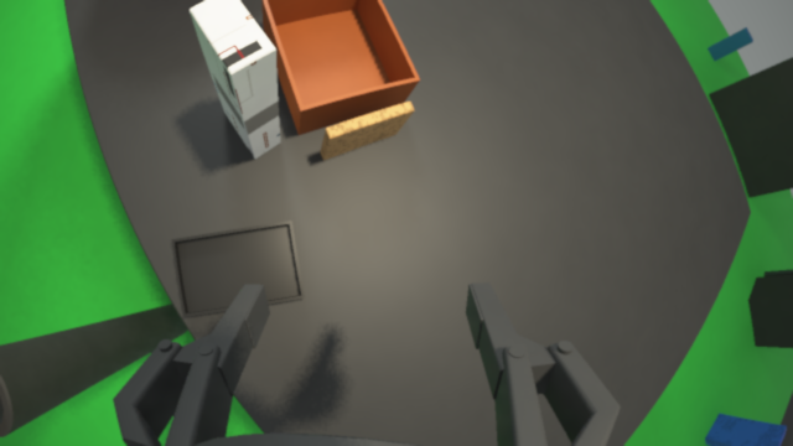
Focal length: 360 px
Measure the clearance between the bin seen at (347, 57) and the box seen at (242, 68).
About 0.7 inches.
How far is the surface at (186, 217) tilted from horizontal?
About 0°.
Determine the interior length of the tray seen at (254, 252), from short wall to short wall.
About 3.8 inches.
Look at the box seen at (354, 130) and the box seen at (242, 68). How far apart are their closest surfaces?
About 1.4 inches.
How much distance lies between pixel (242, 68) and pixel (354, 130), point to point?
About 4.4 inches.
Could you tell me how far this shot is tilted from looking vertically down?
About 18°.
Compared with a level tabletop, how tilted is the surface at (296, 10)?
About 90°.
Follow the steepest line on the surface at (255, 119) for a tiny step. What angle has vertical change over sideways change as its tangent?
About 90°.
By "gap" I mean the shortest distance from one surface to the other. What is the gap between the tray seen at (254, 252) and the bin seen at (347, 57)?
About 3.0 inches.
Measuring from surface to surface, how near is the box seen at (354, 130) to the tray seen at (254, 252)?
About 2.3 inches.
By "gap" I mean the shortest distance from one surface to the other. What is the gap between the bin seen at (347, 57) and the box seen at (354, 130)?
About 0.7 inches.
